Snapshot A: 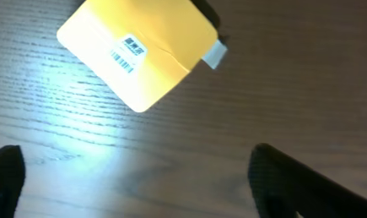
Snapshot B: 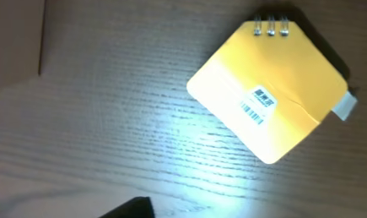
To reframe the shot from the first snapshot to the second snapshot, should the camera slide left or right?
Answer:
left
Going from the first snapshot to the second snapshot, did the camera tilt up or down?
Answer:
up
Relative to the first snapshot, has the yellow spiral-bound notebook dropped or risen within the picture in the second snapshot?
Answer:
dropped
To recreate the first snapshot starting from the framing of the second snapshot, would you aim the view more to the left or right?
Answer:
right
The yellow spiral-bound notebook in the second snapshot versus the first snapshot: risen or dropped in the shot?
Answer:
dropped
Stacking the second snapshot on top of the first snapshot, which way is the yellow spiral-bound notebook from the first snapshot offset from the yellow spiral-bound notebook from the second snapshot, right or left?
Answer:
left
